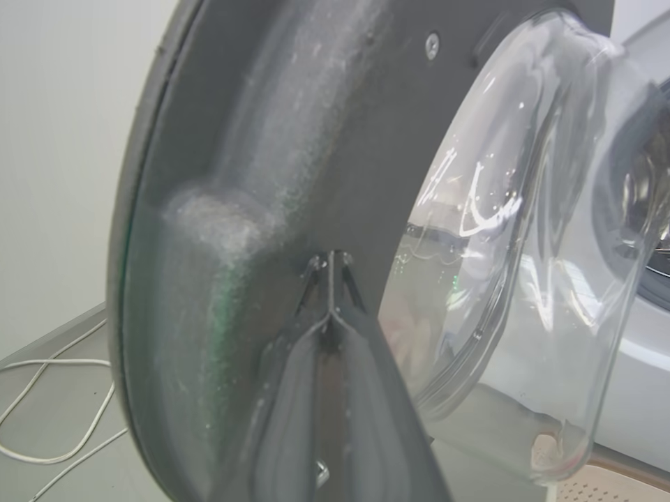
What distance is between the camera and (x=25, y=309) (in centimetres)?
79.2

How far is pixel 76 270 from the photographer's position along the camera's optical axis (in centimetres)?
82.6

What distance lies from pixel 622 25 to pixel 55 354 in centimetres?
122.1

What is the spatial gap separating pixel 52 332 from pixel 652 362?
1.230m

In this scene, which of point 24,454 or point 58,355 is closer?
point 24,454

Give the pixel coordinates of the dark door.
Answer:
(242, 160)

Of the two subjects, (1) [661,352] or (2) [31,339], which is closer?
(1) [661,352]

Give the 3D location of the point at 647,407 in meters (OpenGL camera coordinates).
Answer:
(0.481, -0.243, -0.512)

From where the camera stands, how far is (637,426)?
534 millimetres

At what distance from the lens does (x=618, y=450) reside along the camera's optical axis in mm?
578

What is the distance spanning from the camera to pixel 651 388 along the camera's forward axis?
495 millimetres

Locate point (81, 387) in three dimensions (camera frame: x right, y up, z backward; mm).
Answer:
(-558, -301, -750)

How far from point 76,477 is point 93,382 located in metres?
0.222

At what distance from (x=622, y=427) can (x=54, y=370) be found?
1161 mm

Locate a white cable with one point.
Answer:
(24, 392)

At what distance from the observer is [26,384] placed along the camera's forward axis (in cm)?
76.3

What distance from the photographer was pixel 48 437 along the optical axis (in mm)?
652

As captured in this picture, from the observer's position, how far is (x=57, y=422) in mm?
678

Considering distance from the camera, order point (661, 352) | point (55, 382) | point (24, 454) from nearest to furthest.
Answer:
point (661, 352), point (24, 454), point (55, 382)
